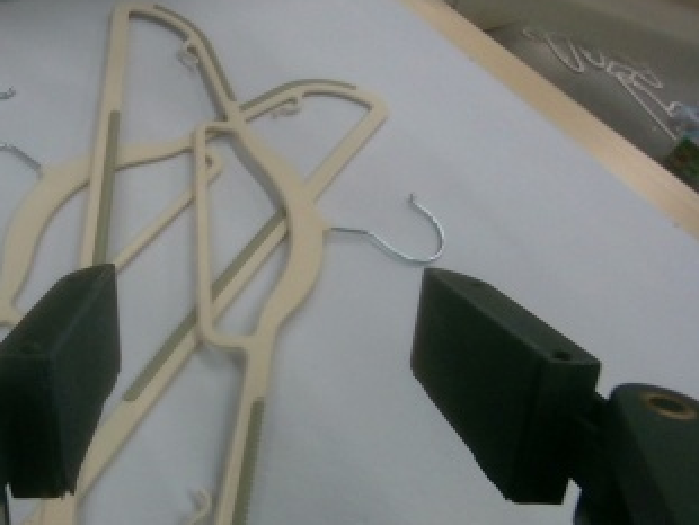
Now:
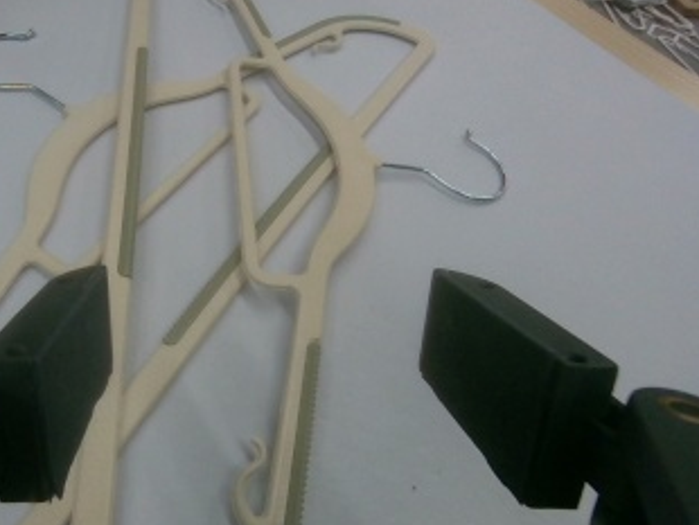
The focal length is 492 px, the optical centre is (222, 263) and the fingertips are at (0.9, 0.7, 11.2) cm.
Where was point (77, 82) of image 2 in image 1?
[53, 142]
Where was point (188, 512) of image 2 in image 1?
out of view
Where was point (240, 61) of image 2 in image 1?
[205, 125]
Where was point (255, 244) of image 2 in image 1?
[211, 305]
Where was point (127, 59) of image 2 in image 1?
[100, 119]
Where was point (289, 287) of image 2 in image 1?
[239, 347]
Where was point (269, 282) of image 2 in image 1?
[221, 343]
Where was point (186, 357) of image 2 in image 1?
[143, 412]
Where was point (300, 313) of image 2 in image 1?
[248, 372]
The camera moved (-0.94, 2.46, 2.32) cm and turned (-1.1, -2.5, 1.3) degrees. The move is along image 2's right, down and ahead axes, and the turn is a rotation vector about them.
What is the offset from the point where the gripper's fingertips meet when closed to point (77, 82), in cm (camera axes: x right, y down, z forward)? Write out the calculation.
Same point in image 1: (53, 142)
Lens distortion: small
Without the rotation = (53, 142) rotated by (1.1, 2.5, -1.3) degrees = (73, 137)
Disparity in y = 137 - 82 = 55 px
Pixels from centre = 137 - 263 = -126 px
Depth = (focal length × move down - pixels from centre × move ahead) / disparity = (492 × 2.46 - (-126) × 2.32) / 55 = (1210.32 - (-292.32)) / 55 = 1502.64 / 55 = 27.3 cm
Right of the camera = (x - centre x) × depth / focal length = (77 - 222) × 27.3 / 492 = -8.0 cm
Down from the camera = (y - centre y) × depth / focal length = (82 - 263) × 27.3 / 492 = -10.0 cm
From the fingertips = (right, down, depth) - fingertips = (-8.0, -10.0, 27.3) - (0.9, 0.7, 11.2) = (-8.9, -10.7, 16.1) cm
Between the fingers? no
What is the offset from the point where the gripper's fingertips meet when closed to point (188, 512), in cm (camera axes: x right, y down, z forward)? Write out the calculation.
Same point in image 1: out of view, so can't triangulate
Depth ≈ 16.4 cm
Right of the camera = (x - centre x) × depth / focal length = (188 - 222) × 16.4 / 492 = -1.1 cm
Down from the camera = (y - centre y) × depth / focal length = (512 - 263) × 16.4 / 492 = 8.3 cm
From the fingertips = (right, down, depth) - fingertips = (-1.1, 8.3, 16.4) - (0.9, 0.7, 11.2) = (-2.0, 7.6, 5.2) cm
Between the fingers? no
